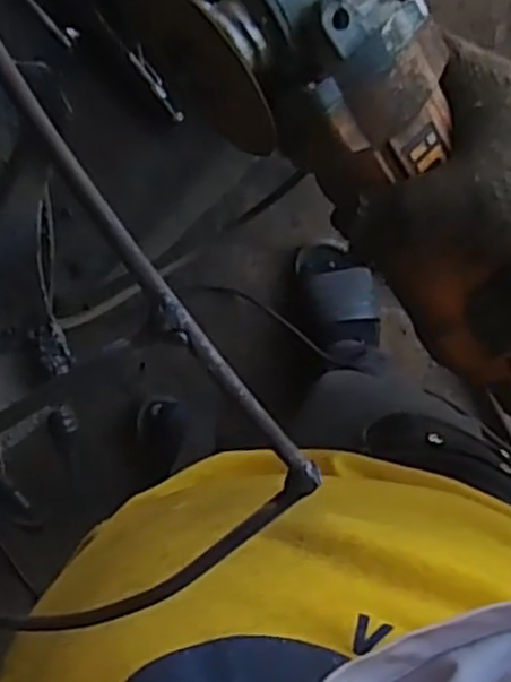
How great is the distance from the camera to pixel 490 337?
0.402 m

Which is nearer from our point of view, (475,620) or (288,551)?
(475,620)

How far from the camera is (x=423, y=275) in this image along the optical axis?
0.383 metres

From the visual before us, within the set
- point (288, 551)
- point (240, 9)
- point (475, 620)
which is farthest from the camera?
point (240, 9)

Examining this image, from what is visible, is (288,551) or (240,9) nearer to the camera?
(288,551)

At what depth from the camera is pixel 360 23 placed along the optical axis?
1.065ft

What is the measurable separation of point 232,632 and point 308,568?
0.039 meters

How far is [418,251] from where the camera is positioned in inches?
14.63

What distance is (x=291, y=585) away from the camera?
0.275 metres

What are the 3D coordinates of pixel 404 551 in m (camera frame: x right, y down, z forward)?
(0.053, 0.077, 0.283)

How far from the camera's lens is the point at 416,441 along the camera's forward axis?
1.519 ft

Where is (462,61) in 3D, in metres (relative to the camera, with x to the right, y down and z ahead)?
(0.089, -0.117, 0.366)

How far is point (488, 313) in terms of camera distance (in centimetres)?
39.8

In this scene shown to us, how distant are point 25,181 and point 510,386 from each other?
26.7 centimetres

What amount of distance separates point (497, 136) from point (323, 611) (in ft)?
0.679

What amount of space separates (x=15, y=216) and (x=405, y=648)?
27.4 cm

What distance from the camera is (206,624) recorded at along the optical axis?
0.262 meters

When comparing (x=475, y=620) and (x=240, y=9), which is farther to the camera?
(x=240, y=9)

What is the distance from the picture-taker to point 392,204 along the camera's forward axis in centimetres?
34.9

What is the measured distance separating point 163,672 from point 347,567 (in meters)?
0.076

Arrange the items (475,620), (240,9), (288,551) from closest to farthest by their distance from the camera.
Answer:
1. (475,620)
2. (288,551)
3. (240,9)

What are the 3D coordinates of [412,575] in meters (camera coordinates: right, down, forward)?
(0.055, 0.083, 0.274)

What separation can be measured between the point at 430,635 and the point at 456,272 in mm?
205
